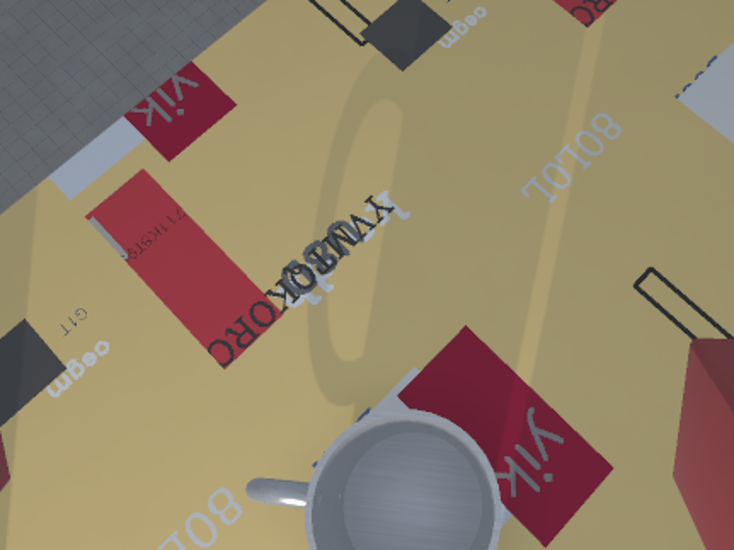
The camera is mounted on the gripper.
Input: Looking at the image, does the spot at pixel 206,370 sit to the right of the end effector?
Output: no
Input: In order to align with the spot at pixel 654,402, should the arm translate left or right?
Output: right
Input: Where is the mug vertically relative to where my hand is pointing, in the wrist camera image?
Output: 24.6 cm down
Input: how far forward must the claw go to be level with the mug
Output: roughly 26.8 cm
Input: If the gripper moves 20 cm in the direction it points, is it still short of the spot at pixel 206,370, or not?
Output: yes
